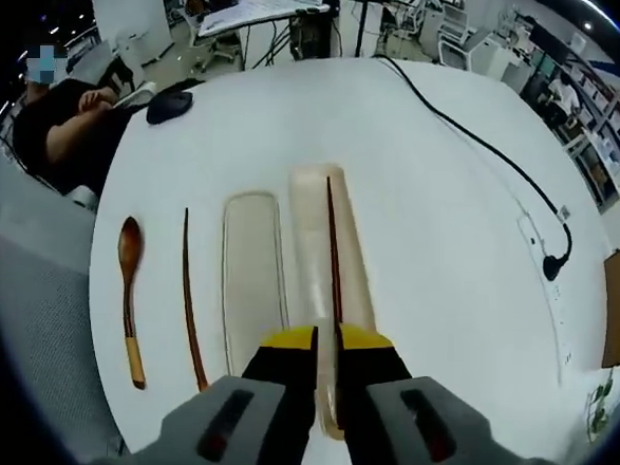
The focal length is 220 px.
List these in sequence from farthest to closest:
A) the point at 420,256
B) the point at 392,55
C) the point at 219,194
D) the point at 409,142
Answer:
the point at 392,55, the point at 409,142, the point at 219,194, the point at 420,256

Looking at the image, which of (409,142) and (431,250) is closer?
(431,250)

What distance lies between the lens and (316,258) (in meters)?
0.188

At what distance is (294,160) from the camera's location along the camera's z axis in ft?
0.780

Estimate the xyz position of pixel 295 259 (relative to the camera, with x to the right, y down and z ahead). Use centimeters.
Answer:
(-1.3, 2.3, 18.9)

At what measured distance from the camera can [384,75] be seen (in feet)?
1.116

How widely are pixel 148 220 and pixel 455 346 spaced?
1.126 ft

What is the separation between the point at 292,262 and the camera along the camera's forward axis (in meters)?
0.188

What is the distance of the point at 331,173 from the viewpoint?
0.226 metres

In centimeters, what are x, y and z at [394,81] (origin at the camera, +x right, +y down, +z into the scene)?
(15.6, -28.4, 33.0)

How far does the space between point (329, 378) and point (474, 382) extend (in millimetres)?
147

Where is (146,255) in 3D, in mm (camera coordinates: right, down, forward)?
(-174, 25, 190)

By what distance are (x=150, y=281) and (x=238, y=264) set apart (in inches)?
3.95

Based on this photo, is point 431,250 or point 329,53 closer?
point 431,250

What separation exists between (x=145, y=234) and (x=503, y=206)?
17.47 inches

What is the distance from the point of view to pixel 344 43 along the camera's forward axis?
4.474 ft

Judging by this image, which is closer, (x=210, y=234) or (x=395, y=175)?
(x=210, y=234)

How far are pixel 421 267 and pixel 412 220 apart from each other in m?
0.049

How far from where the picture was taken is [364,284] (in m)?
0.179

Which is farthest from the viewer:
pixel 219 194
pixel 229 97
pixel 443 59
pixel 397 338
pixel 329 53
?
pixel 443 59

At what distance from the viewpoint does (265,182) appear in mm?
225

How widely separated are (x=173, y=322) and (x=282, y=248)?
125 mm

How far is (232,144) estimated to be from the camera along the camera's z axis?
0.827 feet
